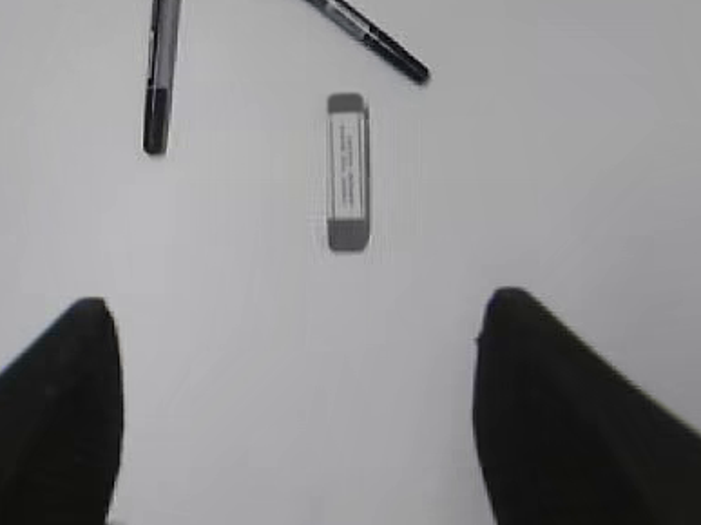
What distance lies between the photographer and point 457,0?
0.39 meters

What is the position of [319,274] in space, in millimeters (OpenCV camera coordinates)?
(-13, 5, 369)

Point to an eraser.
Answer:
(348,171)

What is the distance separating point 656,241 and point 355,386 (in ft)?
0.44

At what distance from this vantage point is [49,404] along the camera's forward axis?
91 millimetres

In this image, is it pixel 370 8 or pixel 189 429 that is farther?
pixel 370 8

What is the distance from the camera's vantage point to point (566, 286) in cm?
36.6

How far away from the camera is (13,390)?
0.300ft

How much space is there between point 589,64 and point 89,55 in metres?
0.22

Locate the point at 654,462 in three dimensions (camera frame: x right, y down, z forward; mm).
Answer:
(27, 17, 82)

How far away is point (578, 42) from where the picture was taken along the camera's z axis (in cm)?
38.4

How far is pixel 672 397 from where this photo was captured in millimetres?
359

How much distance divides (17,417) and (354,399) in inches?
10.97

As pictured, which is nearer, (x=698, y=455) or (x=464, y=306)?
(x=698, y=455)

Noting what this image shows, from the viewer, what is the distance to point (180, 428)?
14.17 inches

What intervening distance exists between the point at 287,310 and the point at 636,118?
0.17 meters

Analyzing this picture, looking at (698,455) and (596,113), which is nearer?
(698,455)

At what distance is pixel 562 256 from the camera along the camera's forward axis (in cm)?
36.8
